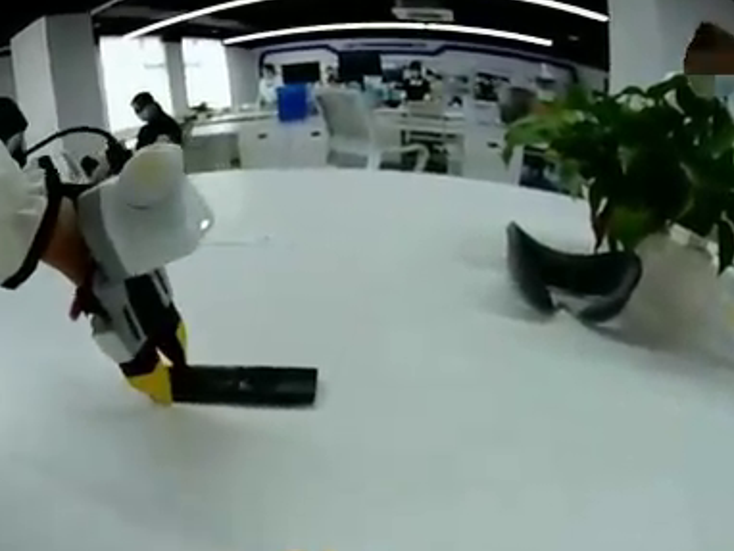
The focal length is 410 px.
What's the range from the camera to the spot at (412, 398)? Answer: 315 mm, roughly.
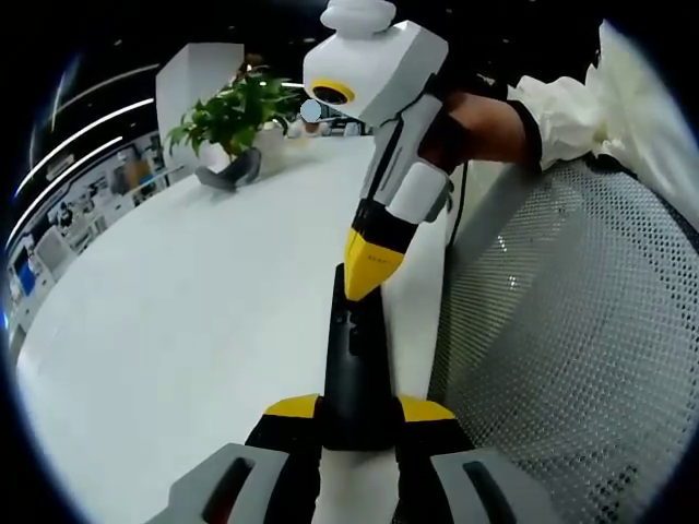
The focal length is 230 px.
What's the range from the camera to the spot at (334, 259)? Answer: 234 mm, roughly.
